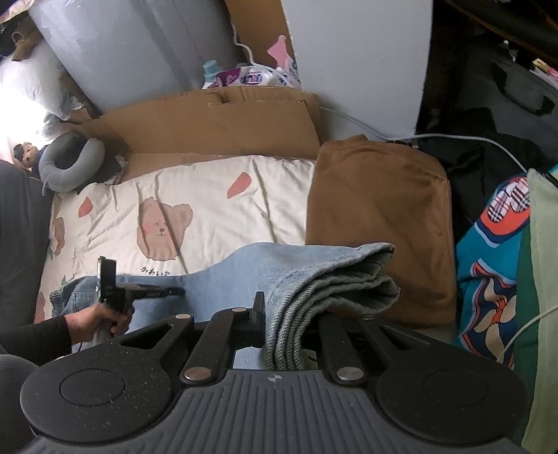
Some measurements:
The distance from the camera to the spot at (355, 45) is 13.7 in.
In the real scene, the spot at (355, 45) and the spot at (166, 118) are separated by 21.5 in, point to point.
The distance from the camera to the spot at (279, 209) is 23.4 in.
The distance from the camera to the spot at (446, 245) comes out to 15.4 in.
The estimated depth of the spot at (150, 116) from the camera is 25.7 in.
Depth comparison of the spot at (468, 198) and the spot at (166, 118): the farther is the spot at (166, 118).
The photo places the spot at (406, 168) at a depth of 17.5 in.
